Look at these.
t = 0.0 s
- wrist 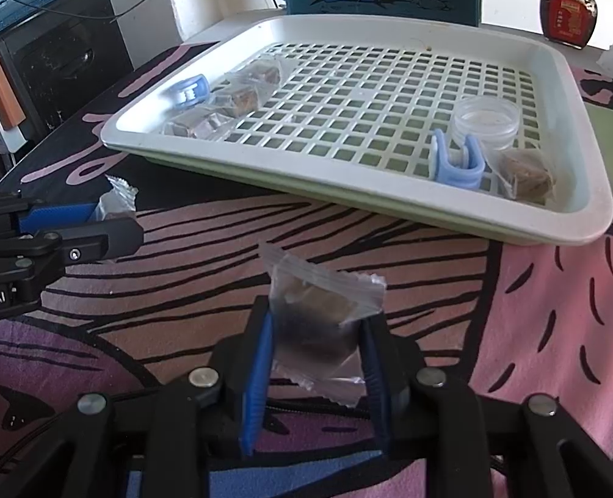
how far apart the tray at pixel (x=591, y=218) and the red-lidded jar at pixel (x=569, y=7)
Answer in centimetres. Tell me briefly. Just about 38.5 centimetres.
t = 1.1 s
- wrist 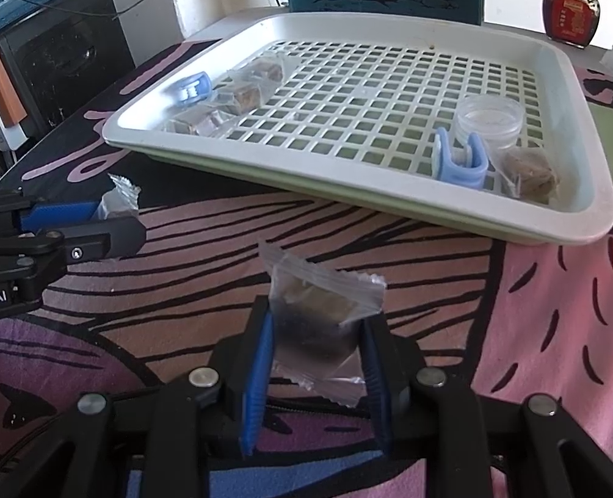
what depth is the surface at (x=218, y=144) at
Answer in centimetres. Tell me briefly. The surface at (x=218, y=144) sits about 18.3 centimetres away.
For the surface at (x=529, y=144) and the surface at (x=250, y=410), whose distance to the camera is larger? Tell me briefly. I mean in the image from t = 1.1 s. The more distant is the surface at (x=529, y=144).
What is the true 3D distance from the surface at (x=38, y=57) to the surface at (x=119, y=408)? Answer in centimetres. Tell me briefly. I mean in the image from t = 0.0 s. About 48.5 centimetres apart.
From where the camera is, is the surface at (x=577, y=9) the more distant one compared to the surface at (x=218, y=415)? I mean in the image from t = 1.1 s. Yes
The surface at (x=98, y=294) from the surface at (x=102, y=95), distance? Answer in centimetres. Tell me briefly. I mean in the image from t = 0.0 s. Close to 30.3 centimetres.
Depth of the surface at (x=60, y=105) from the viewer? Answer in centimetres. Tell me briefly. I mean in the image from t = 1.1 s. Roughly 39.5 centimetres from the viewpoint.
